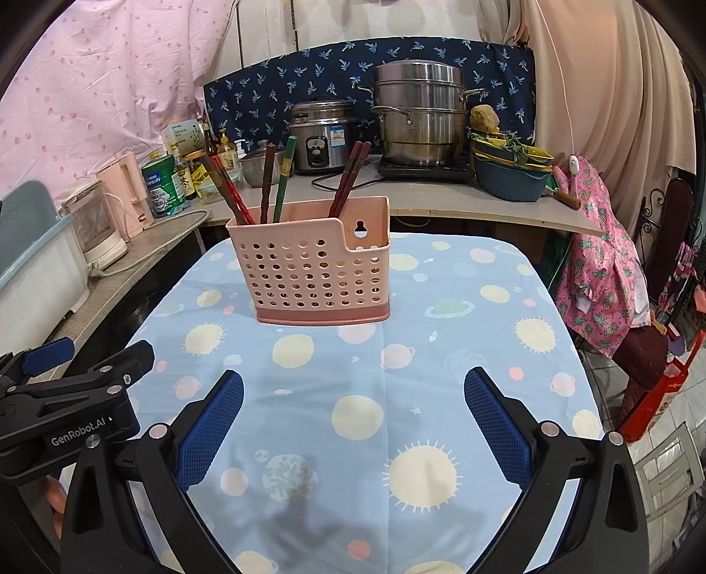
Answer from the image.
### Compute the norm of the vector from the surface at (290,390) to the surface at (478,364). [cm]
21.2 cm

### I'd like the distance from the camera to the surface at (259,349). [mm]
325 mm

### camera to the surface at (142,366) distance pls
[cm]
11.2 cm

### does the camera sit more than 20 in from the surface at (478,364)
nope

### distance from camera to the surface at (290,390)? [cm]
27.6 cm

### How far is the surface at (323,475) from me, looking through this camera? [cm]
20.4 cm

